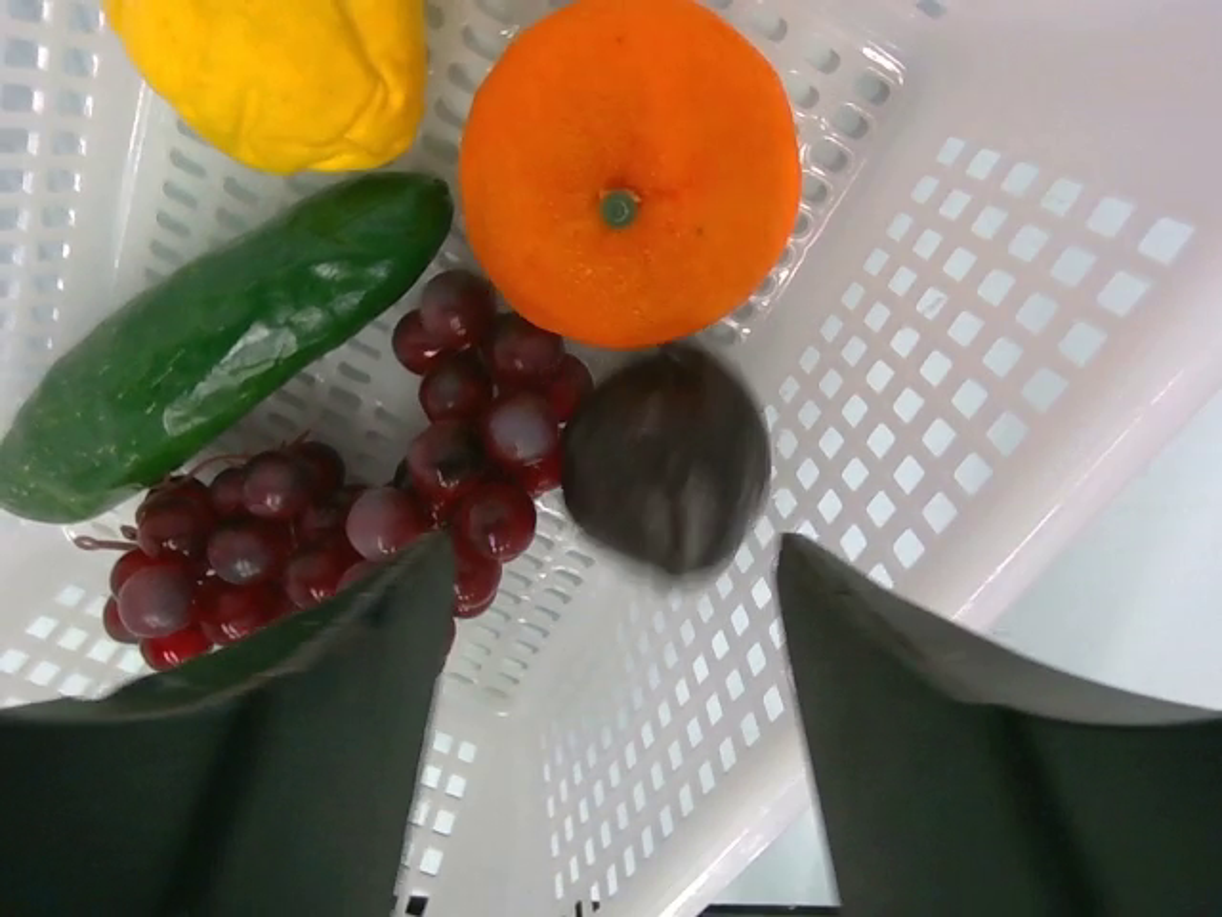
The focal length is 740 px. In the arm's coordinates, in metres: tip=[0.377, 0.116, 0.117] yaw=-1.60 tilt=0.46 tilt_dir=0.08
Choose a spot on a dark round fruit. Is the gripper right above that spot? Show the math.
Dark round fruit: pixel (669, 459)
Where the gripper would land: (620, 455)
Offset right in the image: about 0.013 m
Offset up in the image: about 0.000 m
Image right, in the arm's axes = (cos(yaw), sin(yaw)) = (cos(-1.60), sin(-1.60)) = (-0.029, -1.000)
Image up, in the arm's axes = (-sin(yaw), cos(yaw)) = (1.000, -0.029)
Move = offset right * image right + offset up * image up = 0.013 * (-0.029, -1.000) + 0.000 * (1.000, -0.029) = (0.000, -0.013) m
Target = tip + move = (0.377, 0.116) + (0.000, -0.013) = (0.377, 0.103) m
Distance to move = sqrt(0.000^2 + (-0.013)^2) = 0.013 m
Lined up (within 0.02 m)? 0.013 < 0.02, so yes
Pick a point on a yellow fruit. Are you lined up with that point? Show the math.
Yellow fruit: pixel (291, 85)
Where the gripper would land: (620, 455)
Offset right in the image: about -0.066 m
Offset up in the image: about 0.086 m
Image right, in the arm's axes = (cos(yaw), sin(yaw)) = (cos(-1.60), sin(-1.60)) = (-0.029, -1.000)
Image up, in the arm's axes = (-sin(yaw), cos(yaw)) = (1.000, -0.029)
Move = offset right * image right + offset up * image up = -0.066 * (-0.029, -1.000) + 0.086 * (1.000, -0.029) = (0.088, 0.064) m
Target = tip + move = (0.377, 0.116) + (0.088, 0.064) = (0.465, 0.180) m
Distance to move = sqrt(0.088^2 + 0.064^2) = 0.109 m
Lined up (within 0.02 m)? 0.109 >= 0.02, so no
